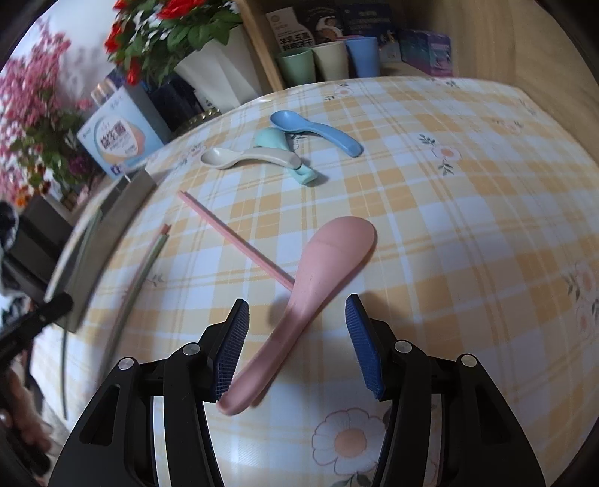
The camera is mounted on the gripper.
Find the distance between the pink spoon at 318,273 and the camera.
0.132 m.
Give me the depth of the surface at 342,192.
0.180 m.
Compute the norm of the vector from the pink spoon at 318,273 to the surface at 264,217.
0.080 m.
what depth is the surface at 200,86 at
0.348 m.
distance from camera to the surface at 350,171?
0.191 m.
Distance of the surface at 482,248 from the lens?
0.114 m.
depth from camera for the surface at 136,218
0.282 m.
